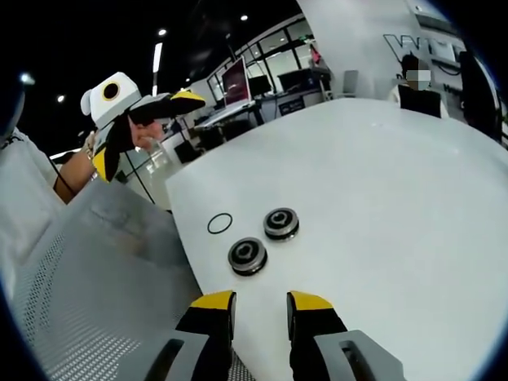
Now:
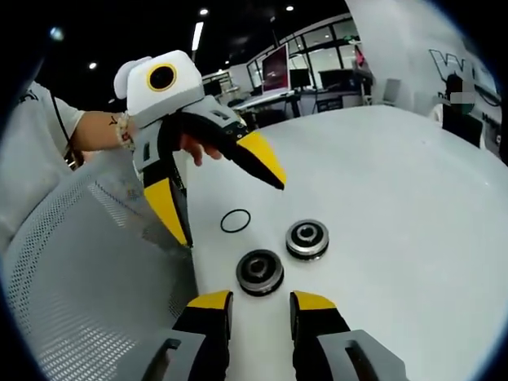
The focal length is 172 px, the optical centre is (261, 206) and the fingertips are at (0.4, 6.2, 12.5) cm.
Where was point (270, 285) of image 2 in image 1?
[257, 262]
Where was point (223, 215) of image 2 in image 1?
[208, 221]
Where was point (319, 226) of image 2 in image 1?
[289, 211]
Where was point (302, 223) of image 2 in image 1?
[274, 211]
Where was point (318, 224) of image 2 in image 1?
[288, 210]
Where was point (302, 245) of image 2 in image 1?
[276, 228]
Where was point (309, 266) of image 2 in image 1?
[285, 244]
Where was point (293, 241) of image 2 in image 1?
[269, 226]
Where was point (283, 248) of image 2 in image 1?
[262, 233]
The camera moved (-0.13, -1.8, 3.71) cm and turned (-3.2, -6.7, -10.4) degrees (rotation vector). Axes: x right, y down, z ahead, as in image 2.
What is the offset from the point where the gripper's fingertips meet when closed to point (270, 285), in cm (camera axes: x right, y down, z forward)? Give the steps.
Same point in image 1: (257, 262)
Lens distortion: too large to triangulate
Depth by eye ≈ 13.2 cm
Right of the camera ≈ 0.7 cm
Down from the camera ≈ 6.5 cm
From the fingertips = (right, down, depth) - fingertips = (0.7, 6.5, 13.2) - (0.4, 6.2, 12.5) = (0.3, 0.3, 0.7) cm
Would closing now pinch that exact spot? maybe
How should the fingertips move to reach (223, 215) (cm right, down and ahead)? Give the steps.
Same point in image 1: (208, 221)
Lens distortion: small
With the camera's turn undone = (208, 221) rotated by (3.2, 6.7, 10.4) degrees = (228, 203)
Parallax in y = 203 - 215 = -12 px
Pixels from centre = 203 - 206 = -3 px
Depth = (focal length × move down - pixels from centre × move ahead) / parallax = (172 × (-1.8) - (-3) × 3.71) / (-12) = (-309.6 - (-11.13)) / (-12) = -298.47 / (-12) = 24.9 cm
Right of the camera ≈ -5.7 cm
Down from the camera ≈ 1.3 cm
From the fingertips = (right, down, depth) - fingertips = (-5.7, 1.3, 24.9) - (0.4, 6.2, 12.5) = (-6.1, -4.9, 12.4) cm
Would closing now pinch that exact spot? no
